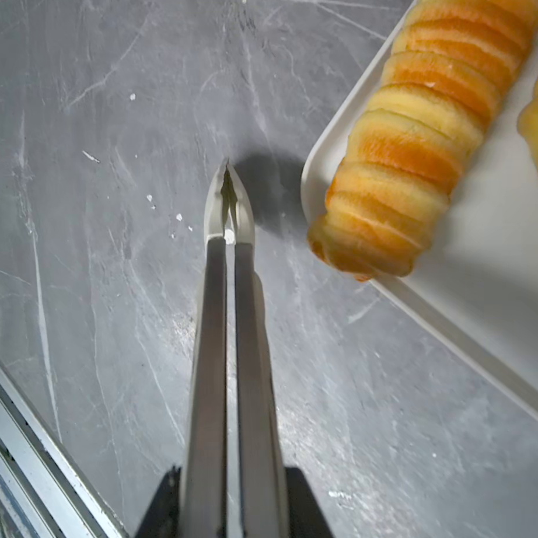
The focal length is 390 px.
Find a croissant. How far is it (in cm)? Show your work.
Location: (462, 42)
Opposite edges: (387, 61), (495, 115)
Apparent span = √((495 − 387)² + (115 − 61)²) = 121 px
True span ≈ 5.0 cm
Depth = focal length × true span / apparent span = 390 × 5.0 / 121 = 16.1 cm
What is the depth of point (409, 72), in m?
0.169
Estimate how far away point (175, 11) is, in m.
0.264
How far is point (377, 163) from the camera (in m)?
0.170
